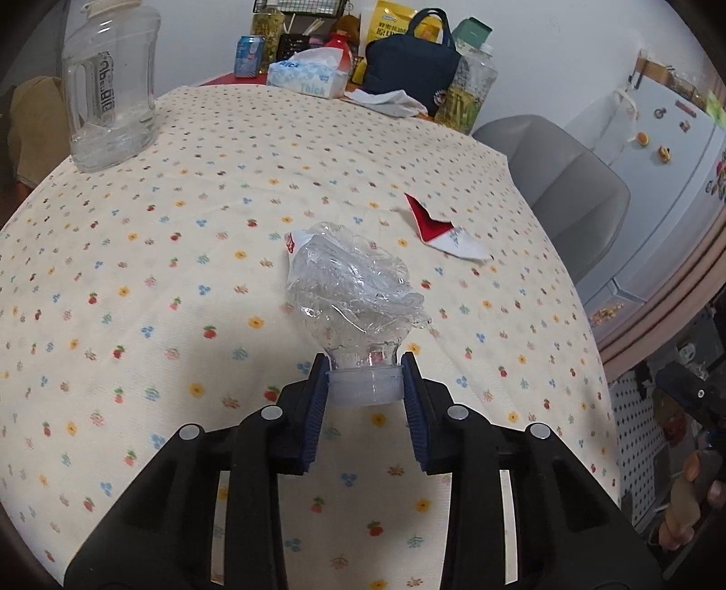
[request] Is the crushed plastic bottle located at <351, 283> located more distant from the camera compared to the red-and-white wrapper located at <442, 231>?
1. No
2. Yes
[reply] 1
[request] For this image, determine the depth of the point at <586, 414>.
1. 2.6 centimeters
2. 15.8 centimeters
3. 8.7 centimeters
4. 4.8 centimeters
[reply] 2
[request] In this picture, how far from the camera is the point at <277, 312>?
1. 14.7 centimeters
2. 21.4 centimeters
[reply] 1
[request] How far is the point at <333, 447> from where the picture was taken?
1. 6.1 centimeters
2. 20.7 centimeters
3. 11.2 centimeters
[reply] 3
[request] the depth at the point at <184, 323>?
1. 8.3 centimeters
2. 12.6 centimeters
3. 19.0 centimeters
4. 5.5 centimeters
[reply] 2
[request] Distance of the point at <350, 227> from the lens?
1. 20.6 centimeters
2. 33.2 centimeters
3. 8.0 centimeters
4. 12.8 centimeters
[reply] 1
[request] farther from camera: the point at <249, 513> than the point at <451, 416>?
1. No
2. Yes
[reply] 1
